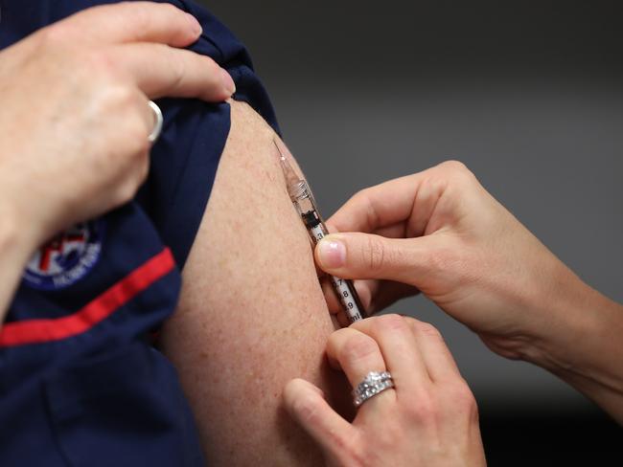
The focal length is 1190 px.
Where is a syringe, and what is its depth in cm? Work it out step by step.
Location: (319, 233)
Opposite edges: (273, 140), (357, 320)
Span in the image = √((357 - 273)² + (320 - 140)²) = 199 px
Real span ≈ 10.0 cm
Distance from the camera = focal length × real span / span in the image = 1190 × 10.0 / 199 = 59.8 cm
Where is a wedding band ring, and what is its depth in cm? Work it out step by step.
Location: (372, 387)
Opposite edges: (353, 399), (390, 374)
Span in the image = √((390 - 353)² + (399 - 374)²) = 45 px
Real span ≈ 2.1 cm
Distance from the camera = focal length × real span / span in the image = 1190 × 2.1 / 45 = 55.5 cm
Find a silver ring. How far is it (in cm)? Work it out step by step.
Location: (155, 122)
Opposite edges: (154, 142), (155, 103)
Span in the image = √((155 - 154)² + (142 - 103)²) = 39 px
Real span ≈ 1.6 cm
Distance from the camera = focal length × real span / span in the image = 1190 × 1.6 / 39 = 48.8 cm
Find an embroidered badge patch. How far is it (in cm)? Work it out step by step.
Location: (66, 257)
Opposite edges: (30, 285), (103, 228)
Span in the image = √((103 - 30)² + (285 - 228)²) = 93 px
Real span ≈ 3.8 cm
Distance from the camera = focal length × real span / span in the image = 1190 × 3.8 / 93 = 48.6 cm
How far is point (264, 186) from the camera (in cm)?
55.8
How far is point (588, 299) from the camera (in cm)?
68.7
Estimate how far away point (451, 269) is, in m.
0.636
